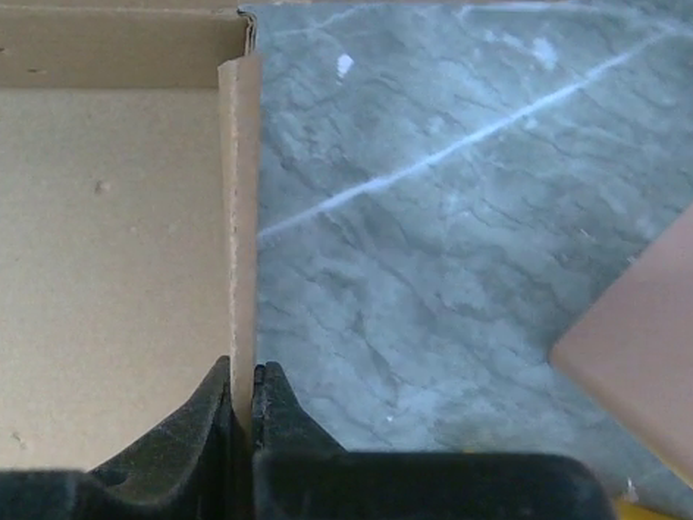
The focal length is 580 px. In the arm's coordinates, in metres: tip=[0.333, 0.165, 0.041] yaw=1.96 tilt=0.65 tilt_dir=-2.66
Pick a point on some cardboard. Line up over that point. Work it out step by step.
Cardboard: pixel (649, 350)
Spot straight below the gripper: (270, 333)
Error right in the picture ≈ 0.096 m
Error up in the picture ≈ 0.007 m (as if seen from straight overhead; perspective puts the point's pixel below the landing spot)
Picture right, in the arm's axes = (cos(yaw), sin(yaw)) = (cos(1.96), sin(1.96)) = (-0.379, 0.925)
Picture up, in the arm's axes = (-sin(yaw), cos(yaw)) = (-0.925, -0.379)
Move = error right · picture right + error up · picture up = 0.096 · (-0.379, 0.925) + 0.007 · (-0.925, -0.379) = (-0.043, 0.086) m
Goal = tip + move = (0.333, 0.165) + (-0.043, 0.086) = (0.290, 0.251) m
Length of the move = √((-0.043)² + 0.086²) = 0.096 m
Already lined up (within 0.02 m)? 0.096 ≥ 0.02, so no
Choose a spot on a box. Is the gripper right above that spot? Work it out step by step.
Box: pixel (25, 184)
Spot straight below the gripper: (270, 333)
Error right in the picture ≈ -0.070 m
Error up in the picture ≈ 0.045 m
Picture right, in the arm's axes = (cos(yaw), sin(yaw)) = (cos(1.96), sin(1.96)) = (-0.379, 0.925)
Picture up, in the arm's axes = (-sin(yaw), cos(yaw)) = (-0.925, -0.379)
Move = error right · picture right + error up · picture up = -0.070 · (-0.379, 0.925) + 0.045 · (-0.925, -0.379) = (-0.015, -0.082) m
Goal = tip + move = (0.333, 0.165) + (-0.015, -0.082) = (0.318, 0.083) m
Length of the move = √((-0.015)² + (-0.082)²) = 0.083 m
Lined up (within 0.02 m)? 0.083 ≥ 0.02, so no
